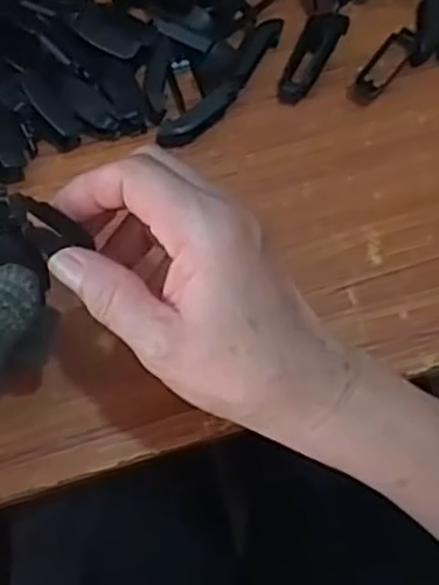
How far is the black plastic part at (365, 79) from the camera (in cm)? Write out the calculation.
Edge pixels: (414, 31), (354, 101)
Real size ≈ 5.6 cm
Size in pixels = √((414 - 354)² + (101 - 31)²) = 92 px
Focal length ≈ 720 px
Distance from the camera = focal length · real size / size in pixels = 720 · 5.6 / 92 = 43.8 cm
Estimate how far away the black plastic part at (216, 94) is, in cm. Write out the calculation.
Edge pixels: (283, 20), (163, 147)
Real size ≈ 10.3 cm
Size in pixels = √((283 - 163)² + (147 - 20)²) = 175 px
Distance from the camera = focal length · real size / size in pixels = 720 · 10.3 / 175 = 42.4 cm
